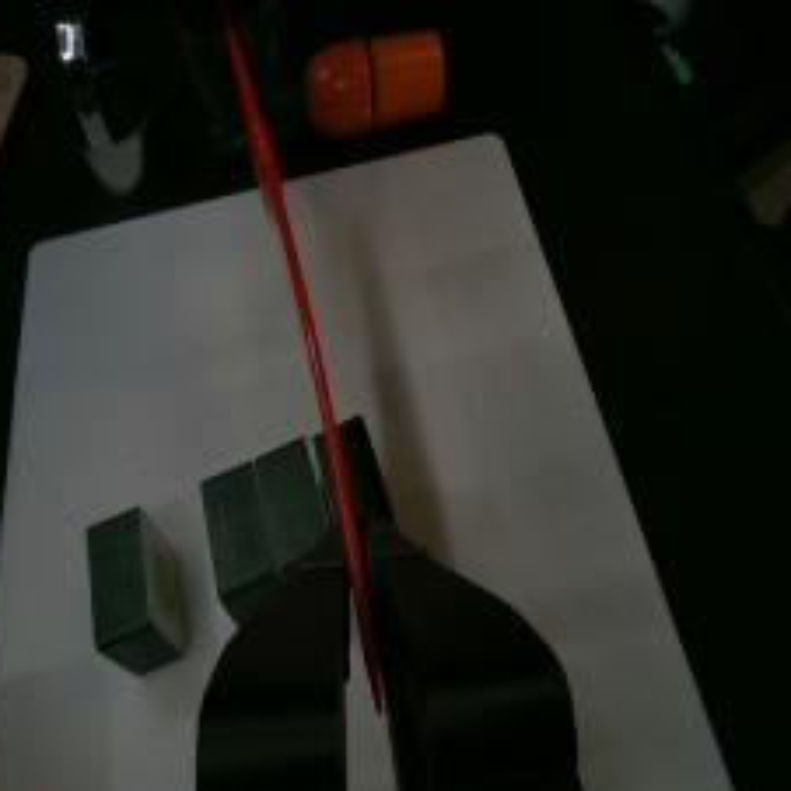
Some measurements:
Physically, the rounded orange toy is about 0.064 metres in length.
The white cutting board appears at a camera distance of 0.206 metres.
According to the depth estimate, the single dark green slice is 0.167 metres from the camera.
